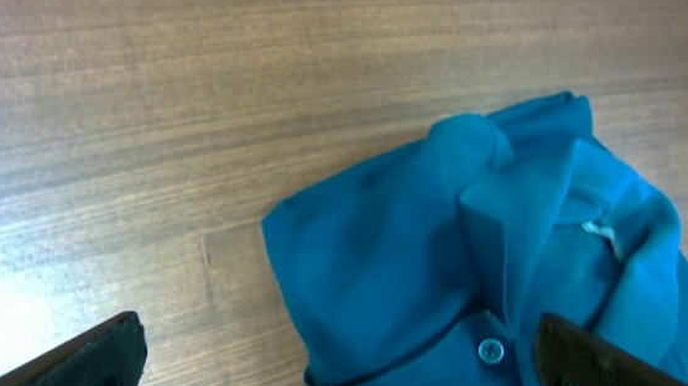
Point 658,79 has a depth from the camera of 36.5 cm.
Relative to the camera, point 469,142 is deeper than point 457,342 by 6.0 cm.
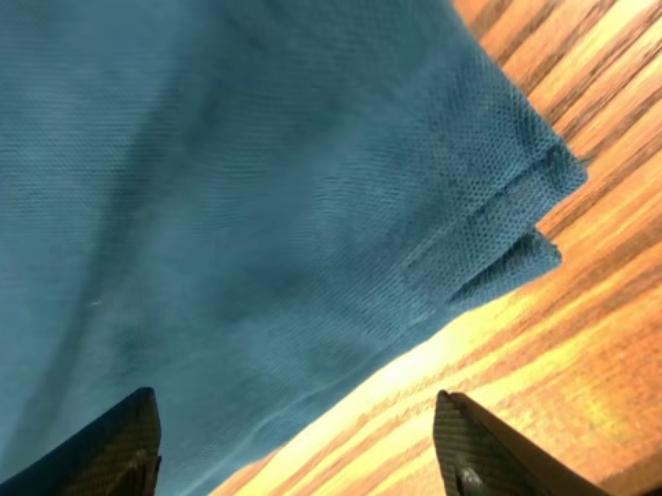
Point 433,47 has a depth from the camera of 8.1 cm.
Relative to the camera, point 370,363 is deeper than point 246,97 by 4.0 cm.
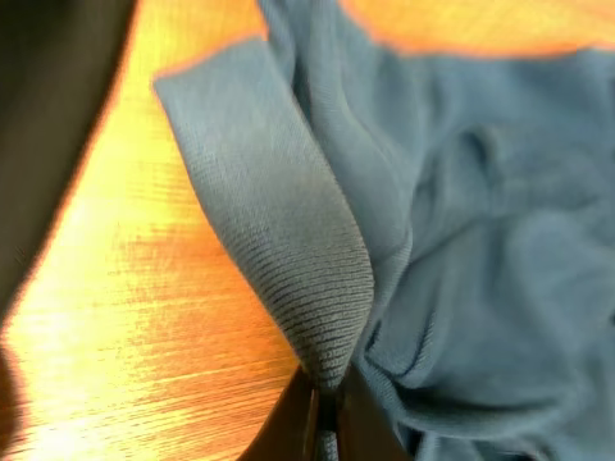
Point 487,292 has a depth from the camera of 21.3 cm.
